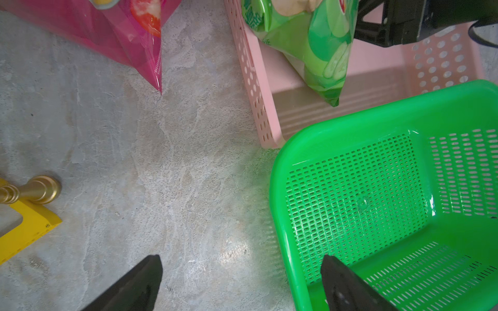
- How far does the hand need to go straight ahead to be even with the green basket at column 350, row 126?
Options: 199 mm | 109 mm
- 109 mm
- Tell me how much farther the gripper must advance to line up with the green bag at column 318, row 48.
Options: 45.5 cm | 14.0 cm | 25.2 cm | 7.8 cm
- 14.0 cm
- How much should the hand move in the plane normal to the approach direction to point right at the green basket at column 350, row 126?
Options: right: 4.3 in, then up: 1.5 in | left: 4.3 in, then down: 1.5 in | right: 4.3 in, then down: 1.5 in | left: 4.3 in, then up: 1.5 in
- right: 4.3 in, then up: 1.5 in
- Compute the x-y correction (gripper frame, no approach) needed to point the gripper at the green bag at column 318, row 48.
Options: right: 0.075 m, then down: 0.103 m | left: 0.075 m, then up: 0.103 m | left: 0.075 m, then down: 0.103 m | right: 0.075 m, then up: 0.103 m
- right: 0.075 m, then up: 0.103 m
